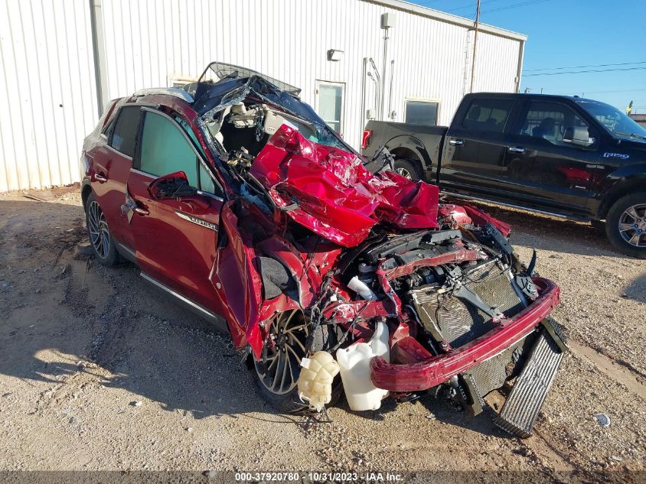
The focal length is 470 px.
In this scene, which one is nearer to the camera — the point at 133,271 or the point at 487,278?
the point at 487,278

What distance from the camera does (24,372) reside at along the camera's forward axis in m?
3.38

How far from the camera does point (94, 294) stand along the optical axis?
4639 mm

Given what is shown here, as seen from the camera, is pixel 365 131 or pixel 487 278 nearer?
pixel 487 278

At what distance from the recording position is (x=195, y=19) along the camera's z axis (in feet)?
32.8

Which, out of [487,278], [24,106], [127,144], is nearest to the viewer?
[487,278]

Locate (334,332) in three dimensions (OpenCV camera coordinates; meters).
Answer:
(0.06, 0.50, 2.62)

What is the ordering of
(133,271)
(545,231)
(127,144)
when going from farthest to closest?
1. (545,231)
2. (133,271)
3. (127,144)

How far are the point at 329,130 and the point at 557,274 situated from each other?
117 inches

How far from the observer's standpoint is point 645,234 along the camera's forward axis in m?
5.98

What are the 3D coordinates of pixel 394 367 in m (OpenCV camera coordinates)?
(0.36, 0.63, 2.39)

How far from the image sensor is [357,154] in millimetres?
4528

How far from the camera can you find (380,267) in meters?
2.76

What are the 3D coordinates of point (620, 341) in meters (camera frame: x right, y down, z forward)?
(2.40, 0.80, 3.83)

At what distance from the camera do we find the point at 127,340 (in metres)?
3.81

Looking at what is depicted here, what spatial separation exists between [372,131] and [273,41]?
4163mm

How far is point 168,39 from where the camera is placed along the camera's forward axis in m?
9.76

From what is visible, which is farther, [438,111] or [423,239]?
[438,111]

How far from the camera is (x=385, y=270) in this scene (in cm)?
276

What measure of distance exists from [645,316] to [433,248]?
2.57 m

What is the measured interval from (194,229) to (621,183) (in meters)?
5.54

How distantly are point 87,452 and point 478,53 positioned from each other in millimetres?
16582

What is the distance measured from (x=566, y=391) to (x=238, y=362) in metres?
2.29
